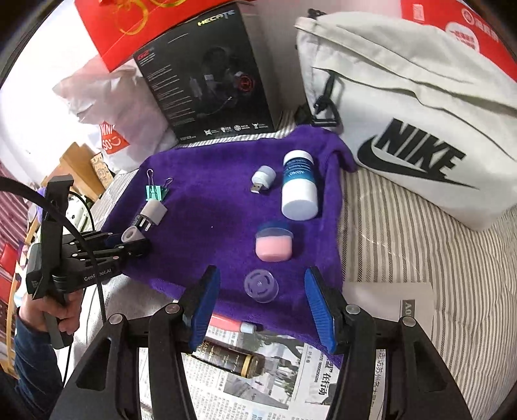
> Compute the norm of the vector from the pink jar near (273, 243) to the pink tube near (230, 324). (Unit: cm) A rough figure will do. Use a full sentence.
The segment joining the pink jar and the pink tube has a length of 8 cm.
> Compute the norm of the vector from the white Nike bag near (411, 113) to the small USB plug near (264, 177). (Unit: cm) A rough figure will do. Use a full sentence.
The segment joining the white Nike bag and the small USB plug has a length of 17 cm.
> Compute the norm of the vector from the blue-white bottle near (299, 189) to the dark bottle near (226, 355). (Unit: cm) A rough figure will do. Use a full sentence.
The segment joining the blue-white bottle near (299, 189) and the dark bottle near (226, 355) has a length of 17 cm.
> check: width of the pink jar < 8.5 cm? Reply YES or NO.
YES
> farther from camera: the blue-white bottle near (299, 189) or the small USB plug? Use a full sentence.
In terms of distance to the camera, between the blue-white bottle near (299, 189) and the small USB plug the larger belongs to the small USB plug.
